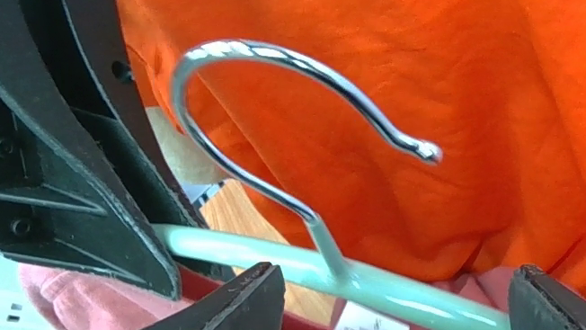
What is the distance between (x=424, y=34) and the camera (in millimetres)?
282

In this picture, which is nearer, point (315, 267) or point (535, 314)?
point (535, 314)

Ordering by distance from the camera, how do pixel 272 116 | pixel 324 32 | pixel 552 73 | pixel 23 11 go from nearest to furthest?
pixel 23 11, pixel 552 73, pixel 324 32, pixel 272 116

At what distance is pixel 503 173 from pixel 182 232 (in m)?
0.245

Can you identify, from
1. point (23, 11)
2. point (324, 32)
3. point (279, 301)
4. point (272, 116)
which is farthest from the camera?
point (272, 116)

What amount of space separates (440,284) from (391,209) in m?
0.096

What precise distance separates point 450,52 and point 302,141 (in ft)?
0.365

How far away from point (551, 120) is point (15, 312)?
0.453 metres

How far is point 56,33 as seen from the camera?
0.735ft

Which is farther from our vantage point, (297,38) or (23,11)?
(297,38)

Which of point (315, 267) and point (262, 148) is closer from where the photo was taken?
point (315, 267)

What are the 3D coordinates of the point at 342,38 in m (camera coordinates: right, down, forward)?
(0.026, -0.063, 0.295)

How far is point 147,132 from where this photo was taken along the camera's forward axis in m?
0.217

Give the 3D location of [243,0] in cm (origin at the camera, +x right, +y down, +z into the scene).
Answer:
(-2.2, -7.8, 29.1)

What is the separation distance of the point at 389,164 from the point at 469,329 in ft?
0.740

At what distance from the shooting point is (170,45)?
307mm

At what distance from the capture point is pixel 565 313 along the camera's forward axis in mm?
99

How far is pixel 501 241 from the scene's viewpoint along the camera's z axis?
0.426 metres

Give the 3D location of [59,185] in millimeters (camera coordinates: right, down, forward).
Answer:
(-78, 8, 213)

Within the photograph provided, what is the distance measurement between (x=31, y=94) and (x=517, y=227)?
1.070 ft

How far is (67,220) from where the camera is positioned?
21.5cm

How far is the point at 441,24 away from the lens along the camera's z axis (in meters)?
0.277

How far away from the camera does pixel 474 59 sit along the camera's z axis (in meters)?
0.292
